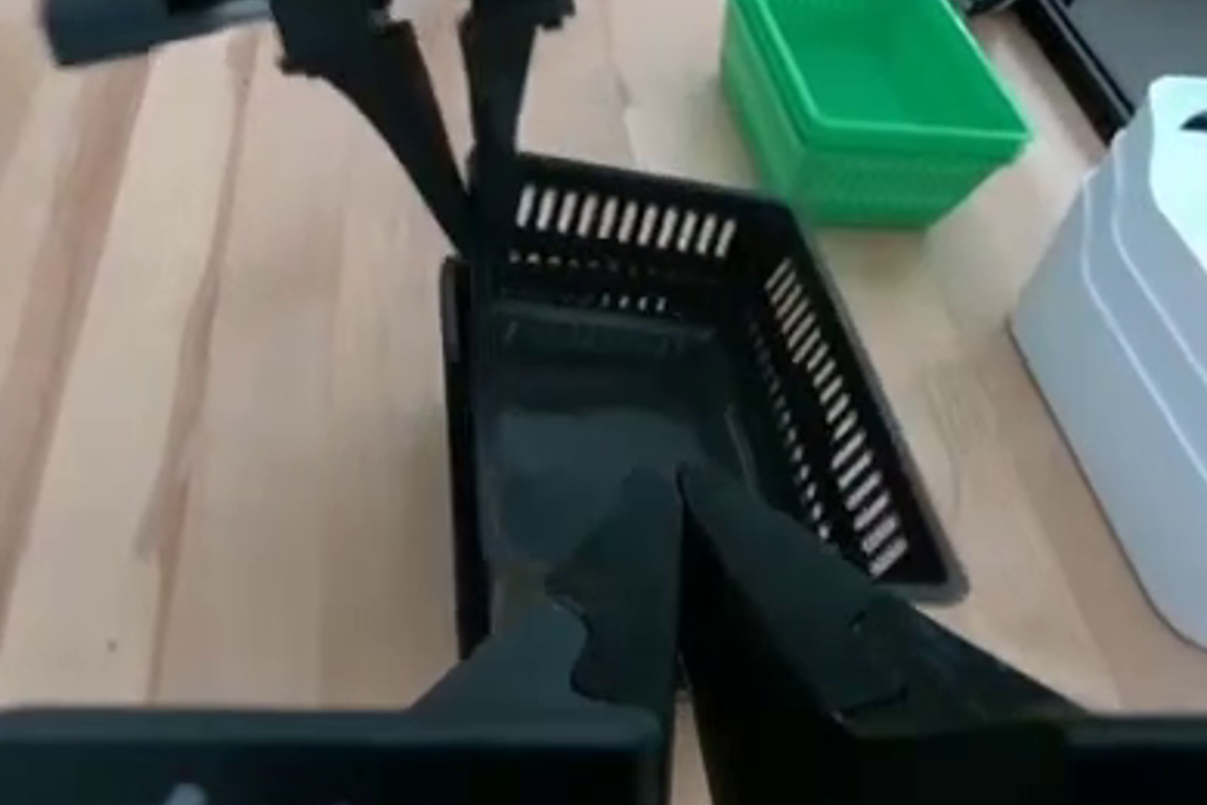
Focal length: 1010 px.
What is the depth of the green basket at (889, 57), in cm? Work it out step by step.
Physical size ~ 12.8 cm
Opposite edges: (746, 141), (952, 9)
Apparent size = sqrt((952 - 746)**2 + (141 - 9)**2) = 245 px
Distance from the camera = focal length * physical size / apparent size = 1010 * 12.8 / 245 = 52.8 cm
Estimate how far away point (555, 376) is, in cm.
37.5
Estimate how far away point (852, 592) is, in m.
0.07
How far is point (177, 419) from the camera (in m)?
0.35
